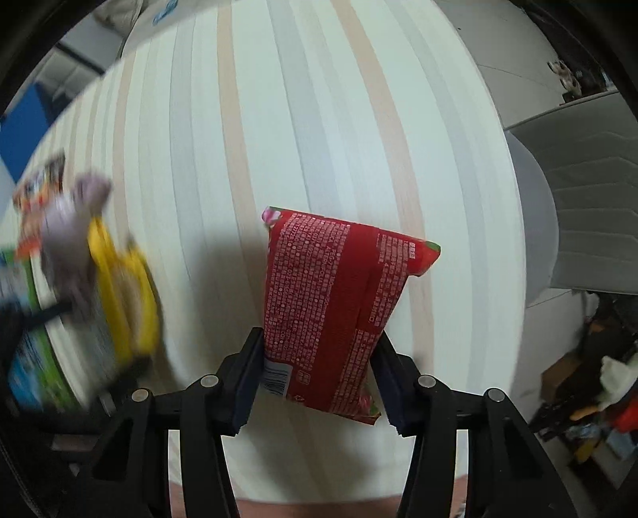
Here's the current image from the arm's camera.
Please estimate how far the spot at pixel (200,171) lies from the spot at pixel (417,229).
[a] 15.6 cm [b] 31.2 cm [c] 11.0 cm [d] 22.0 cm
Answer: [c] 11.0 cm
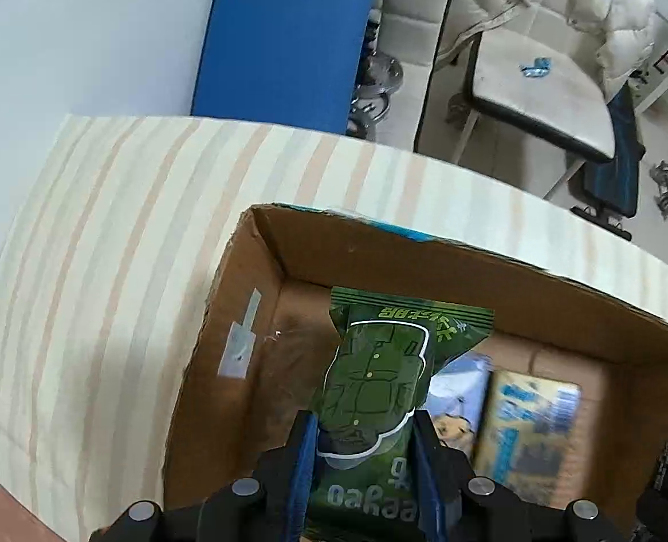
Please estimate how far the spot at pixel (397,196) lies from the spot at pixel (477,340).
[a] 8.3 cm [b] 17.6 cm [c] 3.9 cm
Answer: [b] 17.6 cm
